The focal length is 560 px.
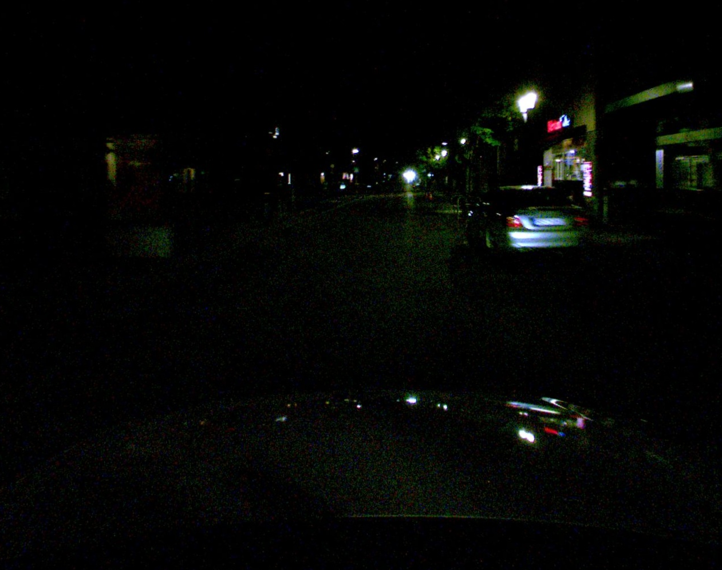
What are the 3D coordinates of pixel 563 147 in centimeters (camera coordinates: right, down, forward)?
(893, -579, 2313)

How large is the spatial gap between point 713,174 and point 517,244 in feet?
19.9

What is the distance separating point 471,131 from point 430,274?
48.8 ft

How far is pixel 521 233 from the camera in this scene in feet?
32.2

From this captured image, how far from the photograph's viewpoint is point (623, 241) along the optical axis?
42.0ft

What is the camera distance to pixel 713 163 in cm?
1230

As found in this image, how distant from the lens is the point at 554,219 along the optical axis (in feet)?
31.9

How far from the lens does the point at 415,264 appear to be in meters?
10.1

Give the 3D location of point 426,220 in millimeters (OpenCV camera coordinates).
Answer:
(2609, -2381, 20649)

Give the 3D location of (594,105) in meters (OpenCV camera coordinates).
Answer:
(8.47, -6.24, 18.87)

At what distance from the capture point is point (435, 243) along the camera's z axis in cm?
1344

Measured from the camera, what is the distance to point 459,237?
14.8m

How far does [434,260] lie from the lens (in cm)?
1068

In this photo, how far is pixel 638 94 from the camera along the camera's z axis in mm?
15090
